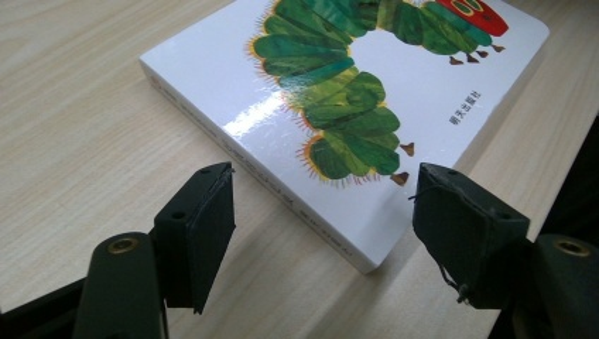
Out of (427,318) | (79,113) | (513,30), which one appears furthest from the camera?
(513,30)

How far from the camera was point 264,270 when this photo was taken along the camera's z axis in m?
0.112

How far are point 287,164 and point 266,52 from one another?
5.8 cm

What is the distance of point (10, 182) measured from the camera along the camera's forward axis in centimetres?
11.9

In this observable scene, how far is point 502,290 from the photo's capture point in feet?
0.221

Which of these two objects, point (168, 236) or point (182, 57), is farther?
point (182, 57)

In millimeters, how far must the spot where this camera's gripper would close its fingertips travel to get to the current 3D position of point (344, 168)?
12

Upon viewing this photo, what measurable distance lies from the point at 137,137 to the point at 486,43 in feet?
0.586

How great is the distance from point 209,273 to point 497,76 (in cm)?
15.8

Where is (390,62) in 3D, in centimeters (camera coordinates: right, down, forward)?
(4.3, -5.1, 14.6)

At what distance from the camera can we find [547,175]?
5.65 inches

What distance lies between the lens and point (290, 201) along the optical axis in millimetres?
119

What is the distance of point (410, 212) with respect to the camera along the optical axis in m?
0.115

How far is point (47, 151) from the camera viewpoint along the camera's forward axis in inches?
4.95

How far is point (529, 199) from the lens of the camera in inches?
5.38

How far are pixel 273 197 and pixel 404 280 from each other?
0.060 m

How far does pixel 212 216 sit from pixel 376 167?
6.9 cm

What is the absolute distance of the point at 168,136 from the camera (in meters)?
0.135

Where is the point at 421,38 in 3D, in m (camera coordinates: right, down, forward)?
(0.062, -0.067, 0.156)

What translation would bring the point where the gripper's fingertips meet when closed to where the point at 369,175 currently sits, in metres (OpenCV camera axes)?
(0.017, -0.005, 0.006)

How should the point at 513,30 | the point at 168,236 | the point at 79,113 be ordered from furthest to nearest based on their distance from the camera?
the point at 513,30 → the point at 79,113 → the point at 168,236

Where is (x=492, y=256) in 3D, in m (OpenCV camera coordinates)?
(0.042, 0.019, 0.066)

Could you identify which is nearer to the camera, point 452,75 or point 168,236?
point 168,236

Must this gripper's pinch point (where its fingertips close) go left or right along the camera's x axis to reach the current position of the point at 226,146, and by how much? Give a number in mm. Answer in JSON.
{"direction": "left", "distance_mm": 40}

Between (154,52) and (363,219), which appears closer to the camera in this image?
(363,219)

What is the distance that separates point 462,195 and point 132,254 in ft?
0.247

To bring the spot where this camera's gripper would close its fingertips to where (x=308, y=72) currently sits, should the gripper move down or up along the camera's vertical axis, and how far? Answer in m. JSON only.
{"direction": "up", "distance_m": 0.051}
